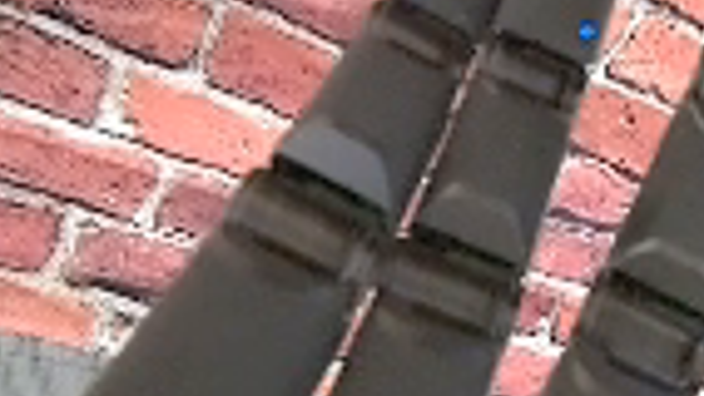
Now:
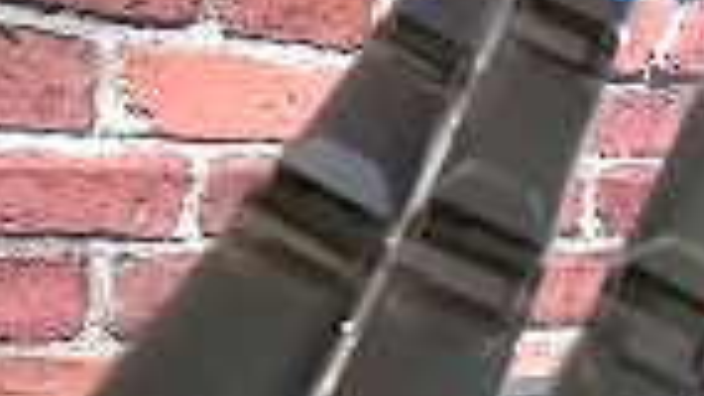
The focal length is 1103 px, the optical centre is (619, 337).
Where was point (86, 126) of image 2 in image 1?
[89, 121]
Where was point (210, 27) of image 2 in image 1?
[198, 75]
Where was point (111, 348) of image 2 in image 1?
[65, 293]
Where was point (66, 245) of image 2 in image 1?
[50, 202]
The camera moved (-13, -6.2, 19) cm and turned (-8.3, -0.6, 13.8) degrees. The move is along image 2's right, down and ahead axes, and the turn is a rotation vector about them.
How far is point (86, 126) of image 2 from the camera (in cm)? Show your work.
In image 1: (89, 121)
Lens distortion: small, but non-square pixels can throw off triangulation
Depth by eye ≈ 61.7 cm
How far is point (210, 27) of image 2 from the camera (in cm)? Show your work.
In image 1: (198, 75)
Lens distortion: small, but non-square pixels can throw off triangulation
Depth by eye ≈ 61.3 cm
